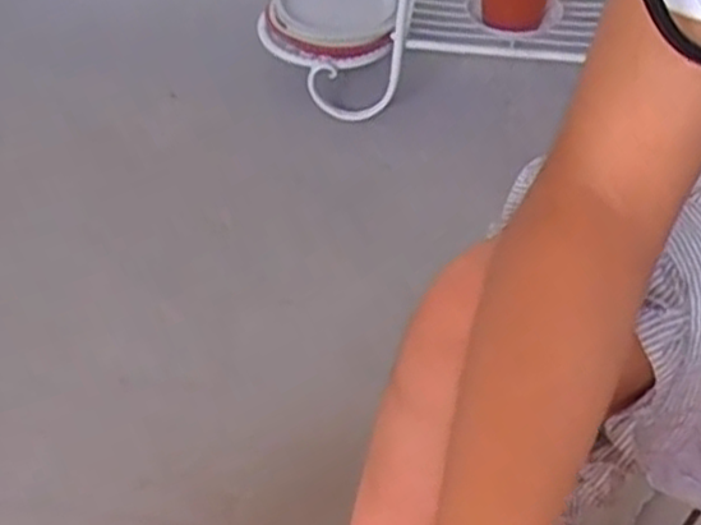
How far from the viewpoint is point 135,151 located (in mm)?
1148

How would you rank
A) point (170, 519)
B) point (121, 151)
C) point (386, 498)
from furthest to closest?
point (121, 151) → point (170, 519) → point (386, 498)

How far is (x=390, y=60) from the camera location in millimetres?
1226

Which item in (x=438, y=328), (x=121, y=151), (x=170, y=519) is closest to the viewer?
(x=438, y=328)

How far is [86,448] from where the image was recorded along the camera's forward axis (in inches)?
36.00

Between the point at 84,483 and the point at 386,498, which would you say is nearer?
the point at 386,498

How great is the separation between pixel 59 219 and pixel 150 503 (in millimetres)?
476

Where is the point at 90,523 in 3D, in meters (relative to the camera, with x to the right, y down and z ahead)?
(-0.250, 0.251, 0.842)

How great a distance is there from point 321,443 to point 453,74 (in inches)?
22.36

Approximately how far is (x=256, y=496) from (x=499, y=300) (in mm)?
604

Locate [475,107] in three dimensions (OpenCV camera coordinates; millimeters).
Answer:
(173, -213, 1197)

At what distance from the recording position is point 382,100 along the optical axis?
1.23 meters

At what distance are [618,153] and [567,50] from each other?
945mm

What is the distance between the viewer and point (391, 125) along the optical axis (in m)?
1.21

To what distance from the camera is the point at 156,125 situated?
1.16m

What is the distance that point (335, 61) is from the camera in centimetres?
120.2

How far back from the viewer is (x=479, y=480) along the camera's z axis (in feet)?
0.91

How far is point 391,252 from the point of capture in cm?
112.0

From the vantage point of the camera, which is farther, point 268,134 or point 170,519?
point 268,134

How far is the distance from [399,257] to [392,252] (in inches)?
0.42

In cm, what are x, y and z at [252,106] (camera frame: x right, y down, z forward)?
(-13.6, -21.7, 123.2)

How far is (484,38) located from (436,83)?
0.293 ft

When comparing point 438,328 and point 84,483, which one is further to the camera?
point 84,483
